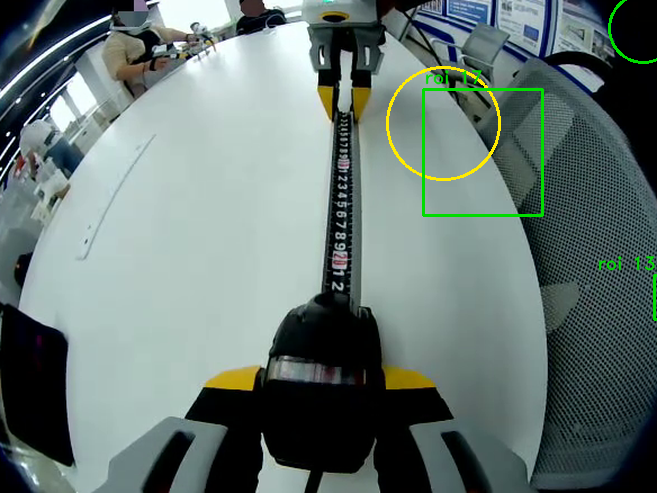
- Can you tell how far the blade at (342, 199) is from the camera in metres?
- 0.216 meters
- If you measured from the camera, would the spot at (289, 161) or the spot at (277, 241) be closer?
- The spot at (277, 241)
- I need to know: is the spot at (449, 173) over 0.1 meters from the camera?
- Yes
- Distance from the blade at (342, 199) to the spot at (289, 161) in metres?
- 0.087 meters
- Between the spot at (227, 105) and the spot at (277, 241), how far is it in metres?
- 0.351 meters
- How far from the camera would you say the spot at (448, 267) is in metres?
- 0.179 meters
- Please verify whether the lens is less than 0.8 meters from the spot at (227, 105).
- Yes
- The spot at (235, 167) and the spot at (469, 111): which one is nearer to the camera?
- The spot at (235, 167)
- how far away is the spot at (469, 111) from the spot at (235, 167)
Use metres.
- 2.216 meters
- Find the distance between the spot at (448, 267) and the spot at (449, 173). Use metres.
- 0.112 meters
